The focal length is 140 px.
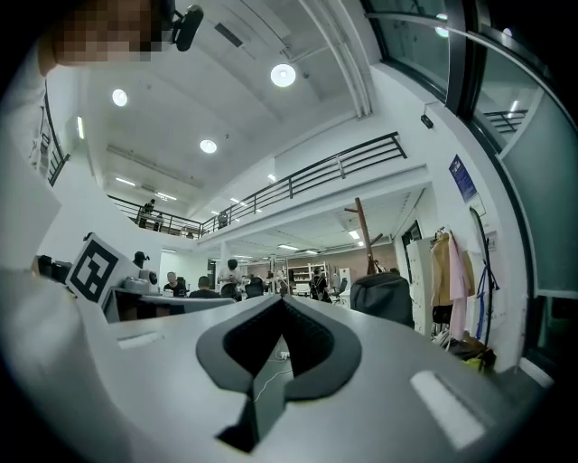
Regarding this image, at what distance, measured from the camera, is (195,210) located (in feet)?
23.293

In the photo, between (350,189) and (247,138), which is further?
(247,138)

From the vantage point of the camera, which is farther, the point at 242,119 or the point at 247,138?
the point at 247,138

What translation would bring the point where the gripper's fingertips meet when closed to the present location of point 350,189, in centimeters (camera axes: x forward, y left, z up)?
(221.7, -115.8, 78.4)

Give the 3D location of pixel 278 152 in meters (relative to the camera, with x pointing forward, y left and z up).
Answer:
(4.074, 0.306, 2.489)

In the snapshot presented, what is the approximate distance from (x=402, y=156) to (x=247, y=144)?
16.410ft

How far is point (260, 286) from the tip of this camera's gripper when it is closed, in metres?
2.965

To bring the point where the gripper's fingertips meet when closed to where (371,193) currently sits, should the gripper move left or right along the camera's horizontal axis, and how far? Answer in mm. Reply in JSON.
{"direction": "right", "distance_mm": 1446}

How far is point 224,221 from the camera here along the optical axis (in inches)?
201.17

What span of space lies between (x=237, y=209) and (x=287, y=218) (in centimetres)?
257.4

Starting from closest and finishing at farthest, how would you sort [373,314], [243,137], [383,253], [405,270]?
[373,314] < [243,137] < [405,270] < [383,253]

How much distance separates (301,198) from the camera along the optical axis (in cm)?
284.4

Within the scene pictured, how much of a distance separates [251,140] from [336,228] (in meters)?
4.480

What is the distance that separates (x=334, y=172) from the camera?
2804 mm

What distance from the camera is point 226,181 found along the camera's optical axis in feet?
17.603

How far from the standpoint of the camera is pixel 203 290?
1.665 metres

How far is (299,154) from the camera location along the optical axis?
3.669 meters

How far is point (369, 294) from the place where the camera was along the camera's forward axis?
55.2cm

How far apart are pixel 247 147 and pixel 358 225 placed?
506.4 centimetres

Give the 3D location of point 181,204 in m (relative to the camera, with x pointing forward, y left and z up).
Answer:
(7.732, 7.181, 1.642)

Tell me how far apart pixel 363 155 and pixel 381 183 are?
0.902m

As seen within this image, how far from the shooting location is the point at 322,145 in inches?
127.95

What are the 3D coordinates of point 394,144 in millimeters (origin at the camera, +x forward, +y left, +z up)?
(2126, -2191, 1756)

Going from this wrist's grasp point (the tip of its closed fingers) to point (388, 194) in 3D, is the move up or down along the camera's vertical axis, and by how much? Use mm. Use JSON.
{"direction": "up", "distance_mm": 643}

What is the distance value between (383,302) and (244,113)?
5474 millimetres

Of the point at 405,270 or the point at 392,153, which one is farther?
the point at 405,270

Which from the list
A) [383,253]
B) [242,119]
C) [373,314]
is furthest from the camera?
[383,253]
